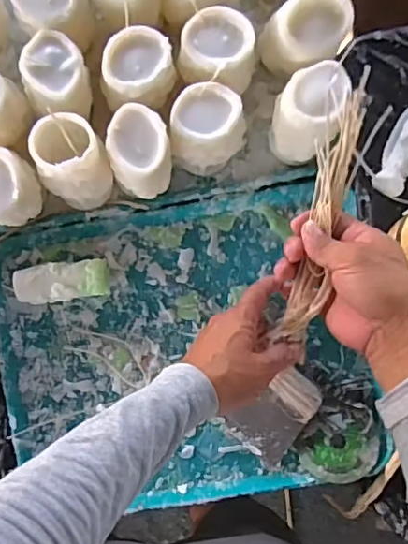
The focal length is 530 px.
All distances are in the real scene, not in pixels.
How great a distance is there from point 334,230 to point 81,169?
24.8 centimetres

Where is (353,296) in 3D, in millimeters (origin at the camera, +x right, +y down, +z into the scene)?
(114, 22, 426)

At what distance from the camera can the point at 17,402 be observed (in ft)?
1.964

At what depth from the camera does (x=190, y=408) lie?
406 millimetres

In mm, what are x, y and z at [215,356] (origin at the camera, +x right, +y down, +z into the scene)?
(9, 70, 428)

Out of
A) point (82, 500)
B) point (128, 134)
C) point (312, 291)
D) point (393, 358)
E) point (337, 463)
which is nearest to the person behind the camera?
point (82, 500)

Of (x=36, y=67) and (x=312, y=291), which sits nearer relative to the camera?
(x=312, y=291)

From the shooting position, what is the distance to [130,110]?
1.790ft

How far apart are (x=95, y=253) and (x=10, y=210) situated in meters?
0.121

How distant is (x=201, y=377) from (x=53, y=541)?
0.164 m

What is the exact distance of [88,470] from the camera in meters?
0.355

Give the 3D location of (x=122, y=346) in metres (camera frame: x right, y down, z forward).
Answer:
(-0.098, 0.090, 0.622)

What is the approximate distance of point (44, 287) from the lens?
23.36 inches

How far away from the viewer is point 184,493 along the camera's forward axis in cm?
60.2

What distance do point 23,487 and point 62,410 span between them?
278 mm

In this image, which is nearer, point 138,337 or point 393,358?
point 393,358

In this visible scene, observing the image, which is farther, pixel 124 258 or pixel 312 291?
pixel 124 258

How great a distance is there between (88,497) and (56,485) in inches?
0.96

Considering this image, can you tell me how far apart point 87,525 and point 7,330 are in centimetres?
32.6

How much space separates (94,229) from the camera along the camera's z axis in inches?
24.70

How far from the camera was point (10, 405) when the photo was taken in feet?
1.947

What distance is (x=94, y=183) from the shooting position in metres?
0.570

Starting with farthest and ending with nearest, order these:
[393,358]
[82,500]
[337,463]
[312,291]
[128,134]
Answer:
[337,463] > [128,134] > [312,291] > [393,358] > [82,500]
